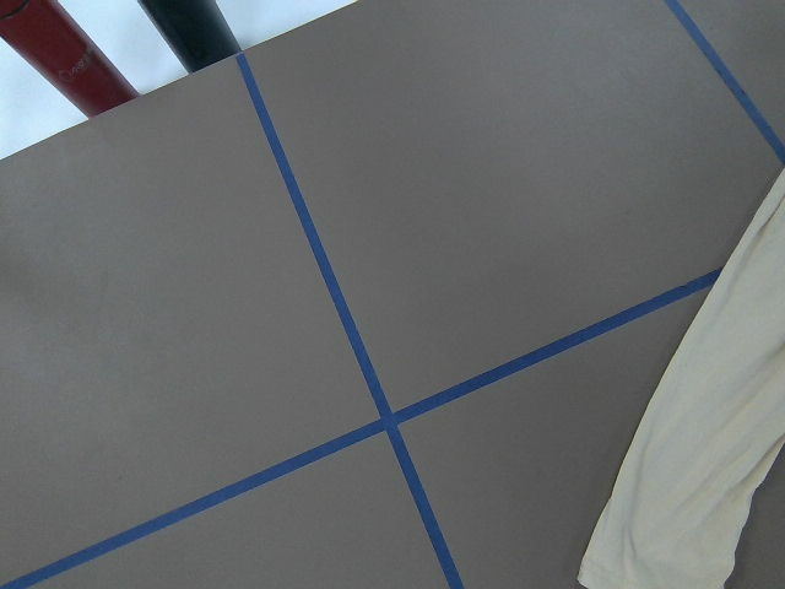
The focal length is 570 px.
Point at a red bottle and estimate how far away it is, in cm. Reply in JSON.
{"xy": [37, 27], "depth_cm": 53.2}
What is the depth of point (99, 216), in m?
0.551
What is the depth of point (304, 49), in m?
0.575
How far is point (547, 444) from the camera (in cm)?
44.9
